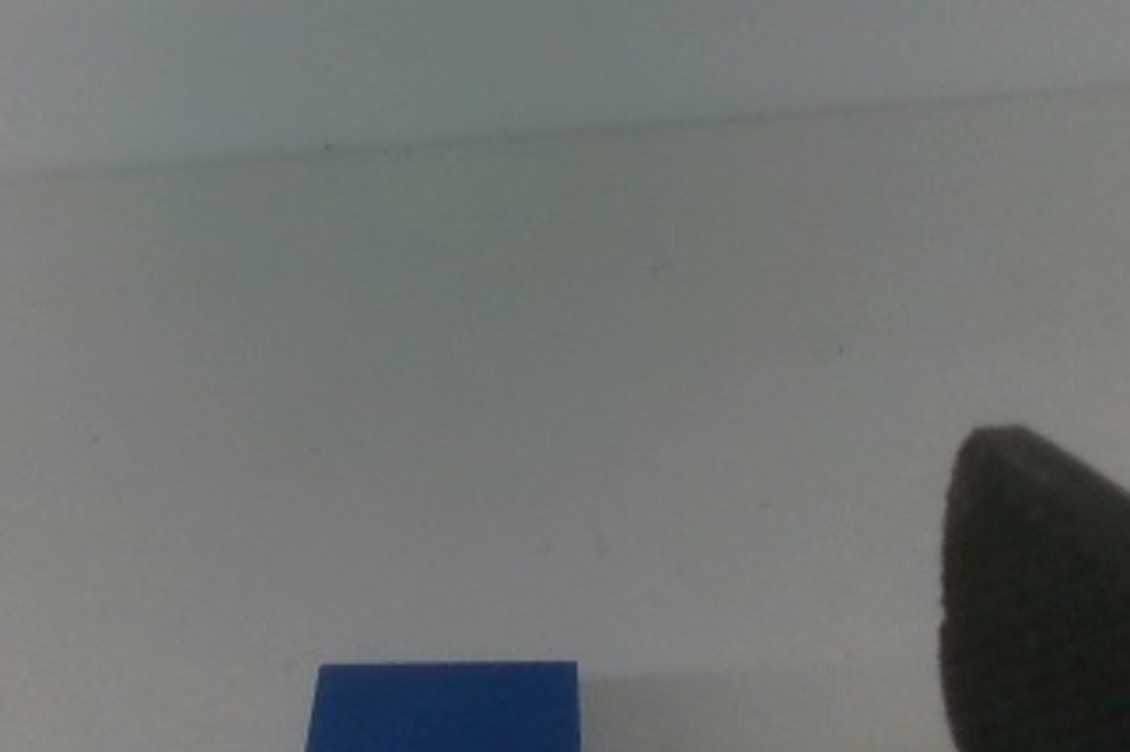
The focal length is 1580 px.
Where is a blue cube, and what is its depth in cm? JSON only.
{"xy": [467, 718], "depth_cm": 29.3}
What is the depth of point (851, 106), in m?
0.644
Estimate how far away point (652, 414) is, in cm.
46.7
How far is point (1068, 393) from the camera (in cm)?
45.9
